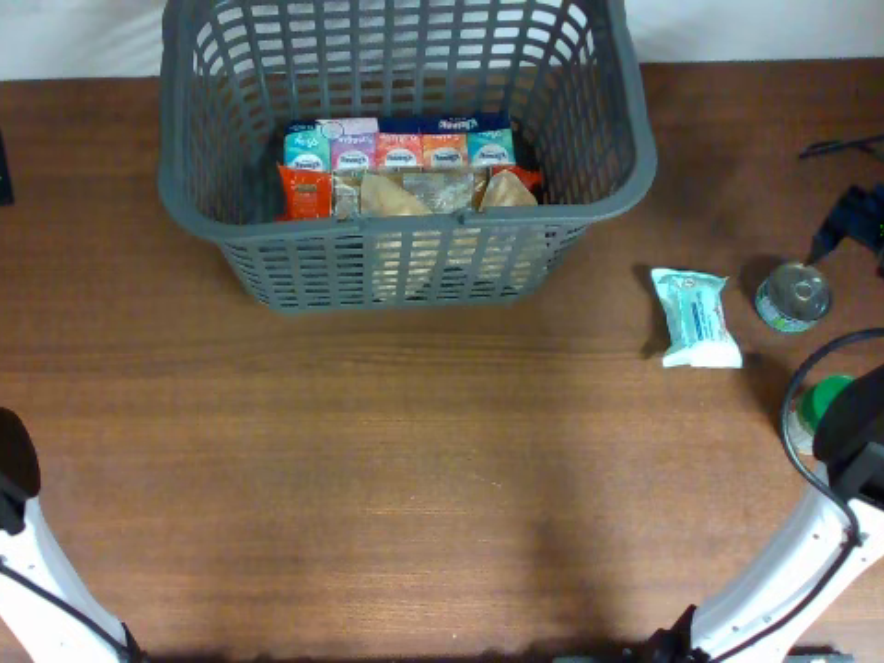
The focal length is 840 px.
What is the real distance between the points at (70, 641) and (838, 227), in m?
0.74
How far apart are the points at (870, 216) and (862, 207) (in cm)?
1.0
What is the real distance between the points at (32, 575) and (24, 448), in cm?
9.4
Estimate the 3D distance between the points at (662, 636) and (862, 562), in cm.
18.7
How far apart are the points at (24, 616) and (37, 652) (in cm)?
4.5
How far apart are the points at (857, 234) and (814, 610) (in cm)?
32.5
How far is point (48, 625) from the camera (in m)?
0.61
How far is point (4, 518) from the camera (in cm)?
54.3
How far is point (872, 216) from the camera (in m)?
0.74
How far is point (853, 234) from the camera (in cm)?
72.9
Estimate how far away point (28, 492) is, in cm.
53.9
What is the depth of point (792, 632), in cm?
63.4
